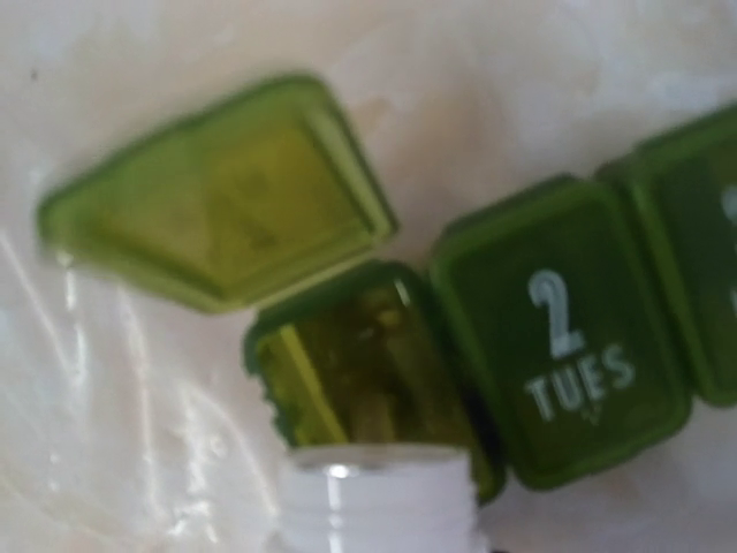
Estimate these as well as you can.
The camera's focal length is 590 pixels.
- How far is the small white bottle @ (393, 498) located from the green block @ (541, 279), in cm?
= 3.4
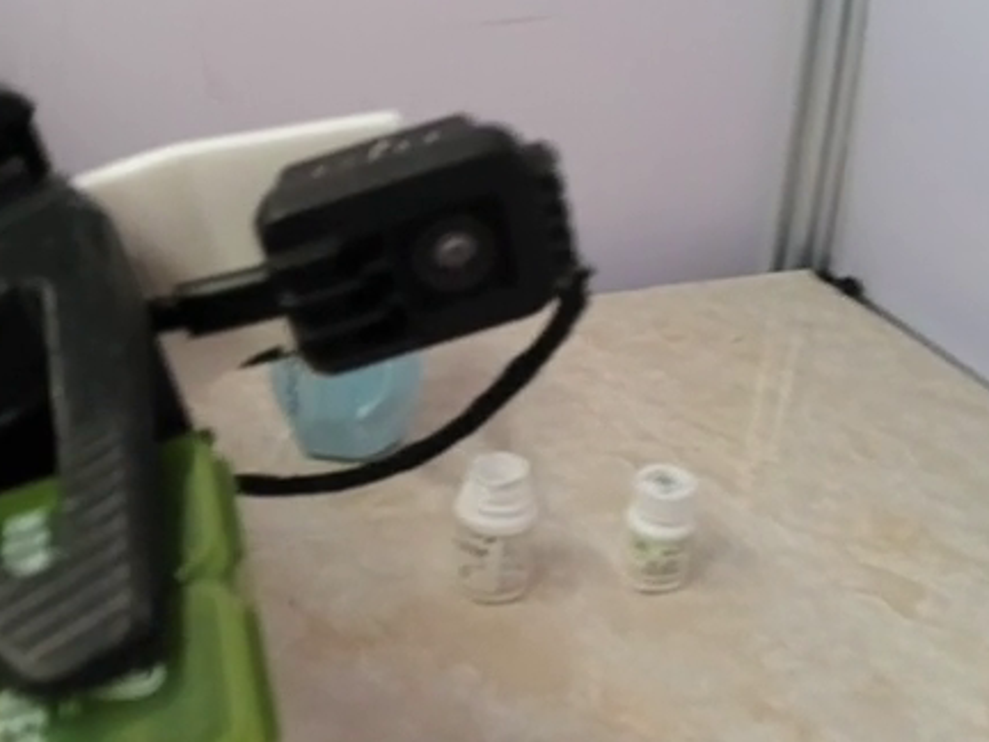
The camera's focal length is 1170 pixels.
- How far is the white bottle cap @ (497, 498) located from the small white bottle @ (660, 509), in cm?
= 7.0
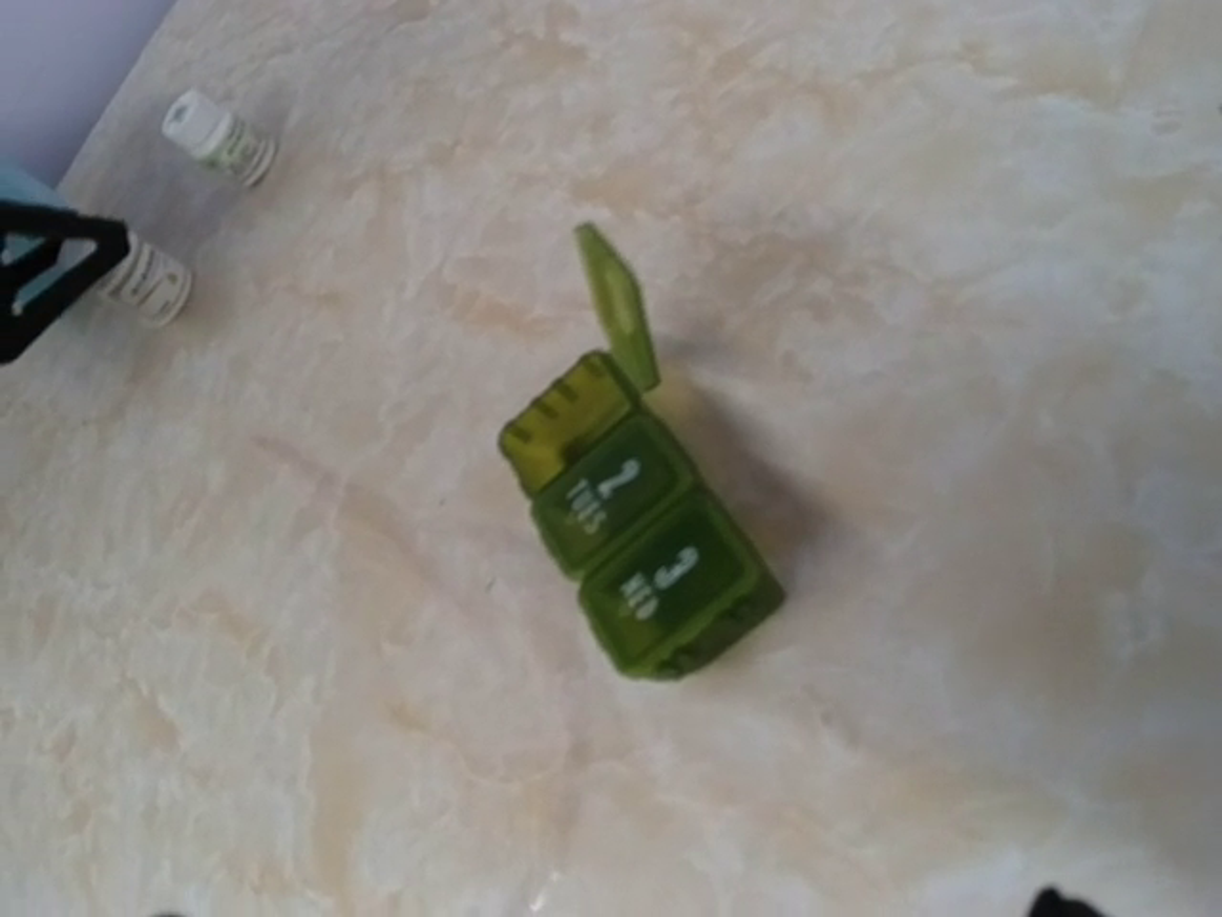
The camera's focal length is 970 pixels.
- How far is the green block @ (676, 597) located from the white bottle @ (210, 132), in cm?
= 34.2
